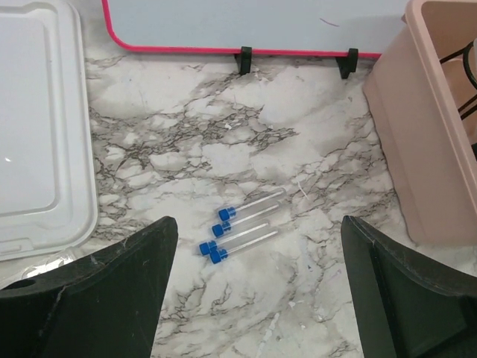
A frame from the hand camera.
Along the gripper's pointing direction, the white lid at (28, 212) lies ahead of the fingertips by 9.3 cm.
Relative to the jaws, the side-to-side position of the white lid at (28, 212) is 22.6 cm left.
